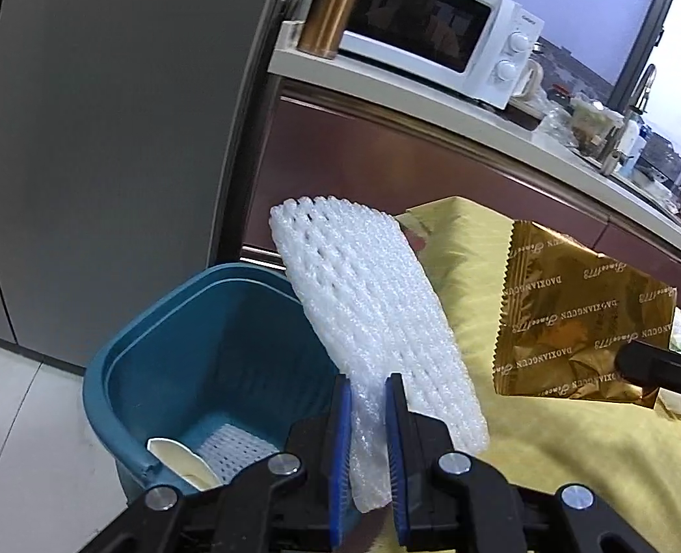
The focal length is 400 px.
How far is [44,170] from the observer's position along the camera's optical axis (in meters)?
0.535

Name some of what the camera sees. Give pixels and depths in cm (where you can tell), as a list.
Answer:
- grey fridge (101, 93): 47.5 cm
- white foam net sleeve (374, 314)
- wrapper (576, 314): 17.1 cm
- blue trash bin (205, 347): 35.2 cm
- microwave (446, 35): 69.8 cm

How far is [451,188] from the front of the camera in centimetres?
69.7

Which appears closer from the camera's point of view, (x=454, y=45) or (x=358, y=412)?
(x=358, y=412)

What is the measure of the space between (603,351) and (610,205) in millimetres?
731

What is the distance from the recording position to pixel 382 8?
67.5cm

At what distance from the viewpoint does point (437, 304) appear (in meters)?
0.169

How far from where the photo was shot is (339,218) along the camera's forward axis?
0.534 ft

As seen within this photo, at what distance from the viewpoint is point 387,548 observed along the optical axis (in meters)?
0.163

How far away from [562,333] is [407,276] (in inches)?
3.33

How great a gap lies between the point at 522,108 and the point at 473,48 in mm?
223

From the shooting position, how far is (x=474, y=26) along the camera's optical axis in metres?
0.677

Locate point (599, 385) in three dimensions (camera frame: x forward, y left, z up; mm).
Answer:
(163, -128, -54)

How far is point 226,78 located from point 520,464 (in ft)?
1.780

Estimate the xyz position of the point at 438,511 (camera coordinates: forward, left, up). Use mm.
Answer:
(65, -18, -44)

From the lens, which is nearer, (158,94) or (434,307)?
(434,307)

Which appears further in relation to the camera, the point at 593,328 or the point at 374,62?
the point at 374,62

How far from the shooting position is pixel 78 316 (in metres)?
0.730
